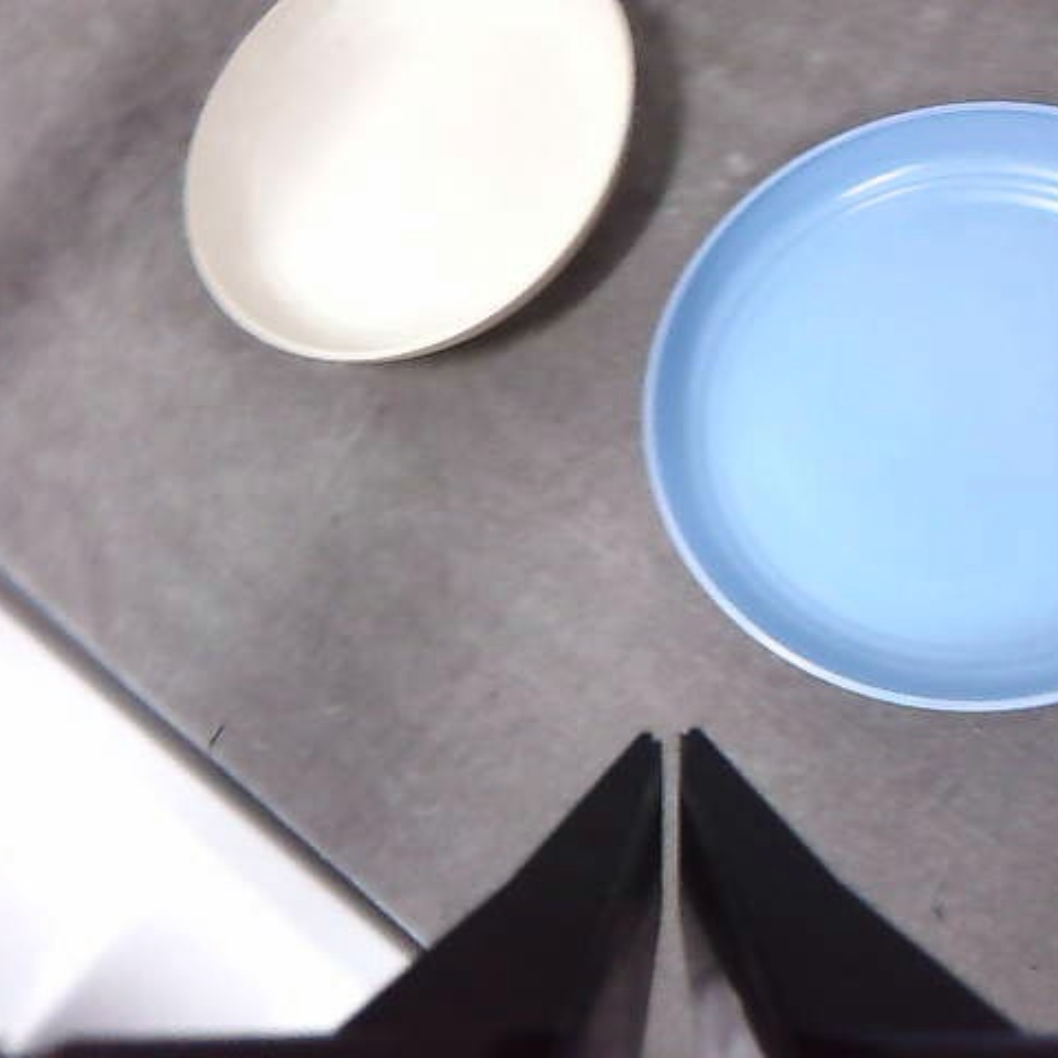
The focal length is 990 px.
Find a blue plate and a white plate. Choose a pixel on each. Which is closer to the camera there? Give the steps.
Blue plate: pixel (984, 402), depth ≈ 32.5 cm
White plate: pixel (406, 159), depth ≈ 42.3 cm
Comparison: 32.5 < 42.3
Closer: blue plate
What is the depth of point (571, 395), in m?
0.375
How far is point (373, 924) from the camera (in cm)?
34.2
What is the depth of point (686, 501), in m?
0.333
